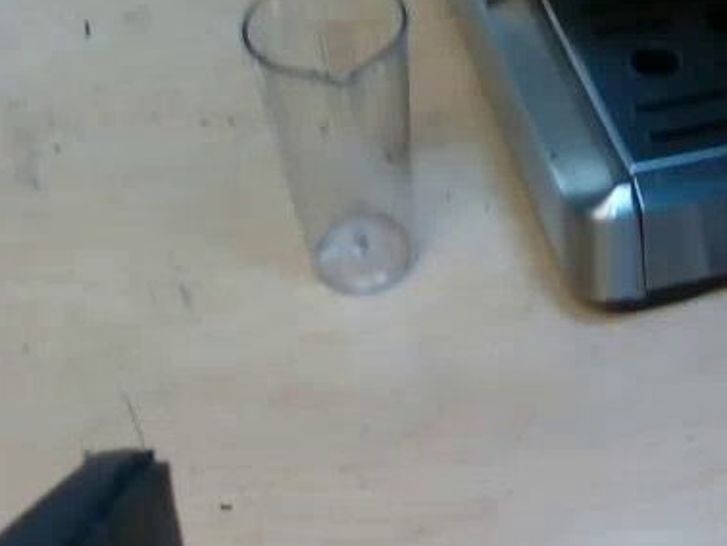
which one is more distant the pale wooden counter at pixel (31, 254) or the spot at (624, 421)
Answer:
the pale wooden counter at pixel (31, 254)
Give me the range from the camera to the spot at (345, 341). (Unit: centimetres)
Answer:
around 42.3 centimetres
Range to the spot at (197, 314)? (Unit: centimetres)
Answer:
around 43.8 centimetres
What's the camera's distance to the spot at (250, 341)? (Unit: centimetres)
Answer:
around 42.7 centimetres
